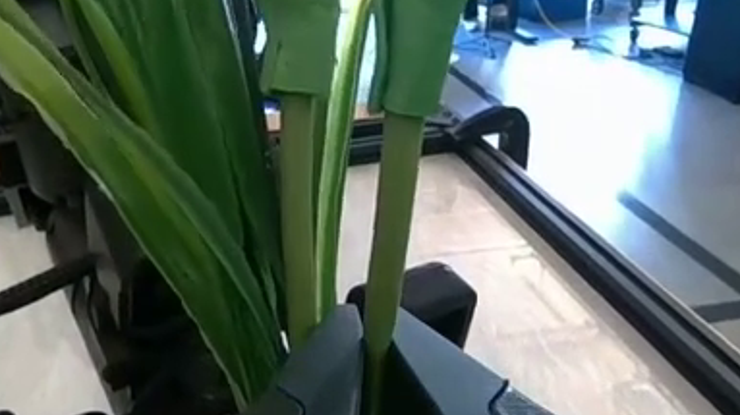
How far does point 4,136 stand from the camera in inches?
7.41

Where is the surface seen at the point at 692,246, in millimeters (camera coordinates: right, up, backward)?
(975, -119, -1981)

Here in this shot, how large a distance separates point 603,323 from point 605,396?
0.060 metres

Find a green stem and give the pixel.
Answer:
(391, 219)

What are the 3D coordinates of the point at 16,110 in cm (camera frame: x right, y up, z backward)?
(-10.6, 2.9, -18.1)

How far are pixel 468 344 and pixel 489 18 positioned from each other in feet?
14.293

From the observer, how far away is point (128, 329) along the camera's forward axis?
0.576ft

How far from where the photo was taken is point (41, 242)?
0.466 metres

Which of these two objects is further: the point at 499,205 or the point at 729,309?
the point at 729,309

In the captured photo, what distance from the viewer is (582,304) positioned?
1.256 feet

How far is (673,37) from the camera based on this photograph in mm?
3838

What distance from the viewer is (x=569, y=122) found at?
294.2cm

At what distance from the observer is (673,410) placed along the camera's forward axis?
306 millimetres

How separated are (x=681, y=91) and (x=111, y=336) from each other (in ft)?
11.489

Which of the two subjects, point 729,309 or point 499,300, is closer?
point 499,300

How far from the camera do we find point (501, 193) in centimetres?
51.0

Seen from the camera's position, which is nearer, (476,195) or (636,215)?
(476,195)

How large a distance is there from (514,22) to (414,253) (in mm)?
4300
